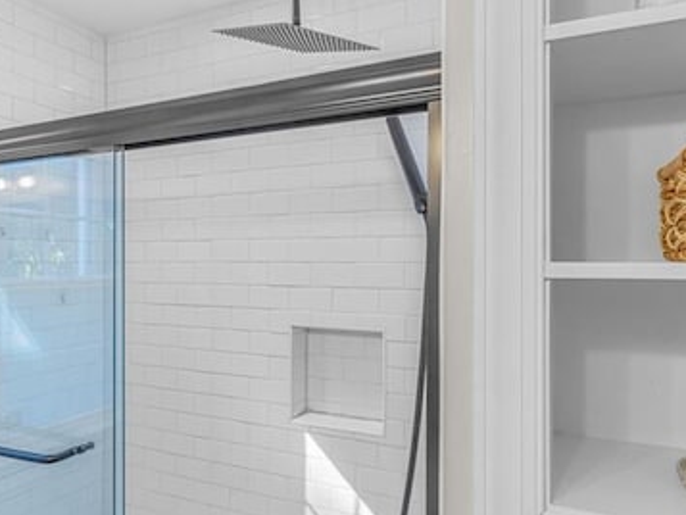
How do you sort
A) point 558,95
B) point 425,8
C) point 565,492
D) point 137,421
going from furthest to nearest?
point 137,421 > point 425,8 > point 558,95 > point 565,492

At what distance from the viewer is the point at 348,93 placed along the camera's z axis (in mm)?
965

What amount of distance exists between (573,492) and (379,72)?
645 mm

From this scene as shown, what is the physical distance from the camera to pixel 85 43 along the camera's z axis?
7.77ft

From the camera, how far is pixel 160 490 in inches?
88.8

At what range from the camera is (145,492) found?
2285 millimetres

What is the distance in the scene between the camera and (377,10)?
196 cm

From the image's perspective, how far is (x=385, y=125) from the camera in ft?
5.80

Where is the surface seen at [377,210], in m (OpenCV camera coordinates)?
(0.11, -0.15, 1.95)

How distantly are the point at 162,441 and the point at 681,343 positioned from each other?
6.00ft

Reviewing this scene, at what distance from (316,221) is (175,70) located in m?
0.85

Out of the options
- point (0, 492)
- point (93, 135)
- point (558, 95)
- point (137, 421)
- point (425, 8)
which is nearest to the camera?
point (558, 95)

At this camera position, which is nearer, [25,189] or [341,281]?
[25,189]

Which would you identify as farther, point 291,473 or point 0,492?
point 291,473

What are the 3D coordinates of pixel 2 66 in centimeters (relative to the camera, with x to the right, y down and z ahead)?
(-114, -64, 203)

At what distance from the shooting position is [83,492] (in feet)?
4.46

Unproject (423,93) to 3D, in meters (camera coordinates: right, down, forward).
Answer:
(0.12, -0.24, 0.90)

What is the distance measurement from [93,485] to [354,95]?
3.33 feet

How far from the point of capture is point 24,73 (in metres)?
2.10

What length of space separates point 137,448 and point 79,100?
1345mm

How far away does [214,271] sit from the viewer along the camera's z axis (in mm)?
2190

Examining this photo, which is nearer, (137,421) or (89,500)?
(89,500)

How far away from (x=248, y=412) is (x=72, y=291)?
36.1 inches
